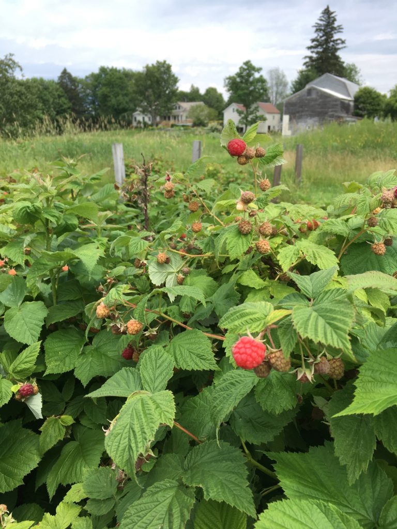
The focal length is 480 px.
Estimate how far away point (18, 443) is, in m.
0.323
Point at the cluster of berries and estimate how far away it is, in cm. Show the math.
Pixel: (278, 361)
Opposite edges: (232, 352), (343, 373)
Apparent span = √((343 − 232)² + (373 − 352)²) = 113 px
Real span ≈ 6.9 cm
Distance from the camera = focal length × real span ÷ apparent span = 480 × 6.9 ÷ 113 = 29.3 cm
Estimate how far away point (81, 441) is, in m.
0.324
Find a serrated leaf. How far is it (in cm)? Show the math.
Pixel: (351, 435)
Opposite edges: (339, 391), (359, 476)
Apparent span = √((359 − 339)² + (476 − 391)²) = 87 px
Real span ≈ 5.4 cm
Distance from the camera = focal length × real span ÷ apparent span = 480 × 5.4 ÷ 87 = 29.8 cm
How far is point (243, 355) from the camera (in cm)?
29.3
